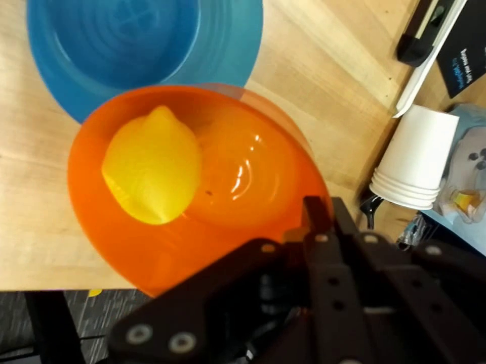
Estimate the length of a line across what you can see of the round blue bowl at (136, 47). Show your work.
Actual span: about 13.1 cm
Edges: (35, 61), (255, 61)
Span in the image = 255 - 35 = 220 px
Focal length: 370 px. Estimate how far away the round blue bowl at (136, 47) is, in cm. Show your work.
Depth = focal length * actual span / span in the image = 370 * 13.1 / 220 = 22.0 cm
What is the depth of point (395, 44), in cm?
38.1
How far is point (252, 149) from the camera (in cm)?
18.1
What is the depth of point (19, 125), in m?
0.205
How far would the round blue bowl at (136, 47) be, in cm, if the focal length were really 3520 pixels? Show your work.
Depth = focal length * actual span / span in the image = 3520 * 13.1 / 220 = 209.6 cm
